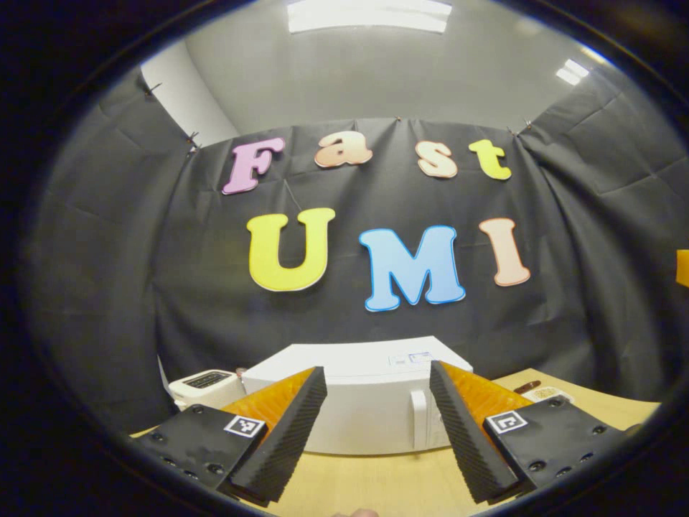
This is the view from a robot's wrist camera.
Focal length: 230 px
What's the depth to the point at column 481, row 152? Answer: 943 millimeters or so.
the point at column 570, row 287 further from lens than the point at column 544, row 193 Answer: No.
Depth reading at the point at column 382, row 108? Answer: Looks like 2060 millimeters.
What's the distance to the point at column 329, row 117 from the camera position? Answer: Approximately 2249 millimeters.
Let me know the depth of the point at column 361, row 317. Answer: Maybe 742 millimeters.
